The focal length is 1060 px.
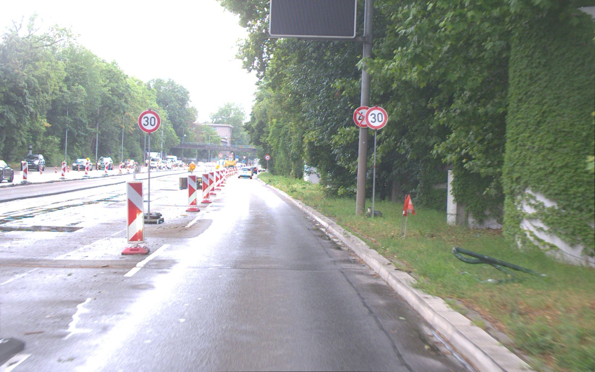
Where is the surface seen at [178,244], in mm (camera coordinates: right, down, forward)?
(-2220, 1168, 20088)

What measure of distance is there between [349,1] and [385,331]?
20.1m

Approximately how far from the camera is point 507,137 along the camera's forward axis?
2370 cm

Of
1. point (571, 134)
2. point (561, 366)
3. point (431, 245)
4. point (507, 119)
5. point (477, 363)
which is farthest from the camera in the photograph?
point (507, 119)

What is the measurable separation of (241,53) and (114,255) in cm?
3350

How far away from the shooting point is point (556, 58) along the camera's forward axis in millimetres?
18216

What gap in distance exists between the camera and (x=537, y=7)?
1709 cm

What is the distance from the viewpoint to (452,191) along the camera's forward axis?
30.6 meters

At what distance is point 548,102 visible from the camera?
18.4 m

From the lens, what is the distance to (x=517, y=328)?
8.43 metres

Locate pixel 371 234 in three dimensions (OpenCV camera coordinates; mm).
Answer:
(1589, 1089, 22356)

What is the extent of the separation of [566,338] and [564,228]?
33.3 feet

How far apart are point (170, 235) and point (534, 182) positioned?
8200mm

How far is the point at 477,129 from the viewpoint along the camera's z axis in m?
22.2

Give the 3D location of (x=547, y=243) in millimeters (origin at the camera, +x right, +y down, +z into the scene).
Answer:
(4344, 1051, 18323)

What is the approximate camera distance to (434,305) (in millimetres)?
10890

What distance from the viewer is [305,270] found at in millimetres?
15897

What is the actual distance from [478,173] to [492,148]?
3.22 meters

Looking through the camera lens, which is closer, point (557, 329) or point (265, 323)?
point (557, 329)

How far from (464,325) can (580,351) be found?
2139 millimetres

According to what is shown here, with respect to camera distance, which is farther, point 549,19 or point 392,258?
point 549,19

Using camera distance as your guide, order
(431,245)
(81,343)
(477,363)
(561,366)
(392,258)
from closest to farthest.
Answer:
(561,366) < (477,363) < (81,343) < (392,258) < (431,245)

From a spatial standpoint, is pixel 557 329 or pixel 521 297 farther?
pixel 521 297
